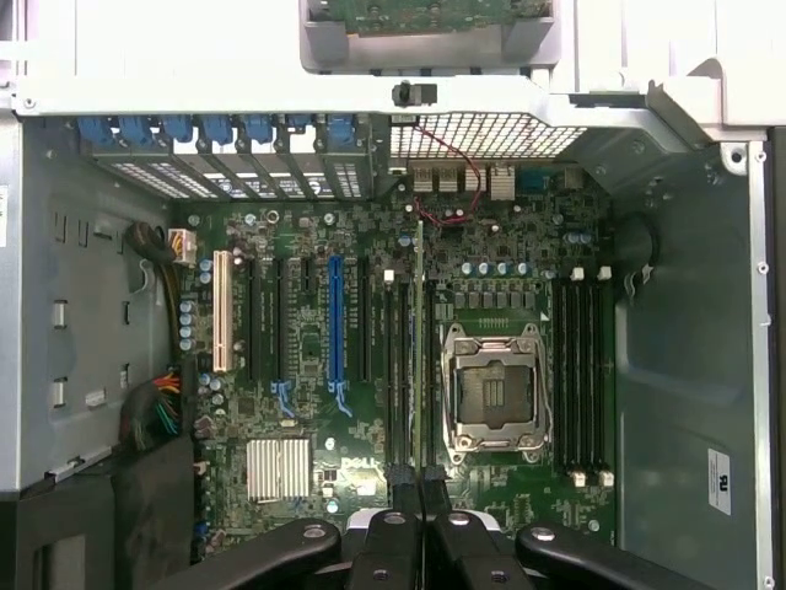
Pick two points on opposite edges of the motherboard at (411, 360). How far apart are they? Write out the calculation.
True span ≈ 30.8 cm
Edge pixels: (200, 369), (613, 353)
Apparent span = √((613 − 200)² + (369 − 353)²) = 413 px
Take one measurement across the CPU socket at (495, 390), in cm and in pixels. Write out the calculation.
True span ≈ 8.3 cm
Edge pixels: (492, 337), (499, 450)
Apparent span = √((499 − 492)² + (450 − 337)²) = 113 px
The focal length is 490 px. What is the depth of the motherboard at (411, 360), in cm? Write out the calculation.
Distance = focal length × true span / apparent span = 490 × 30.8 / 413 = 36.5 cm
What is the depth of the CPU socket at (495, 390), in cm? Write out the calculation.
Distance = focal length × true span / apparent span = 490 × 8.3 / 113 = 36.0 cm
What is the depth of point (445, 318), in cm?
36.0
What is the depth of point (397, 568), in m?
0.080
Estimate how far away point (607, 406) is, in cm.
36.0
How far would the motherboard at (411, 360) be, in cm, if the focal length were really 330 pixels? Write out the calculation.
Distance = focal length × true span / apparent span = 330 × 30.8 / 413 = 24.6 cm
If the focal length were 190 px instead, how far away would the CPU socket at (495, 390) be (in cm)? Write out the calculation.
Distance = focal length × true span / apparent span = 190 × 8.3 / 113 = 14.0 cm
